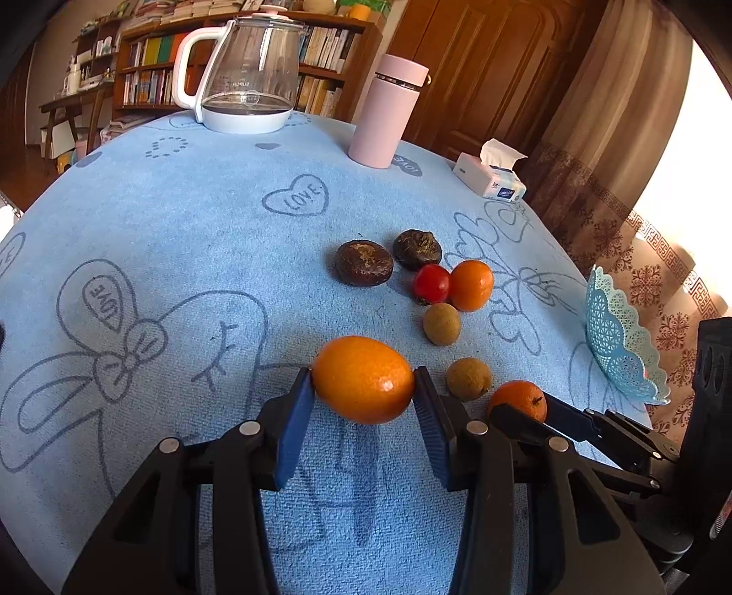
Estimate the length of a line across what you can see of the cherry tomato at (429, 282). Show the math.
Actual size ≈ 2.6 cm
Edge pixels: (413, 282), (449, 284)
Size in the image = √((449 - 413)² + (284 - 282)²) = 36 px
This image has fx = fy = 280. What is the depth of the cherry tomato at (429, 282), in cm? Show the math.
Distance = focal length × actual size / size in the image = 280 × 2.6 / 36 = 20.2 cm
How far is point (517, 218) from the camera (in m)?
0.422
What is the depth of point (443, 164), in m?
0.472
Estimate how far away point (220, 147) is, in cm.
26.2
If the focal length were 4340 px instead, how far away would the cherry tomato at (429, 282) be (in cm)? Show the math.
Distance = focal length × actual size / size in the image = 4340 × 2.6 / 36 = 313.4 cm
